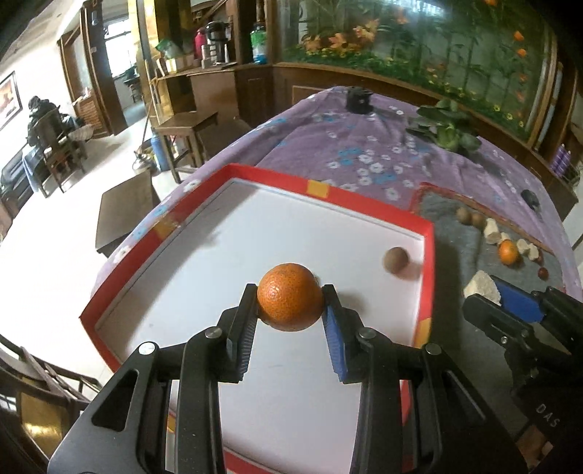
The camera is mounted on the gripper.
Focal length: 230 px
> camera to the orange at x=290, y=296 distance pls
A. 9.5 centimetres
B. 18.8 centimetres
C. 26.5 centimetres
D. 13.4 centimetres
A. 9.5 centimetres
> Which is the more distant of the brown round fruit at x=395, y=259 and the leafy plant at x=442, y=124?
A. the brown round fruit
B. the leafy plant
B. the leafy plant
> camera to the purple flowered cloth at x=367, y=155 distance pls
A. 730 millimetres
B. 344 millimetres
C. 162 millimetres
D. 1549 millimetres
B. 344 millimetres
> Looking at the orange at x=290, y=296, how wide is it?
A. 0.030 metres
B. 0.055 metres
A. 0.030 metres
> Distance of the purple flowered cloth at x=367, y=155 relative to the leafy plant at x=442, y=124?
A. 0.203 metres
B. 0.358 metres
A. 0.203 metres
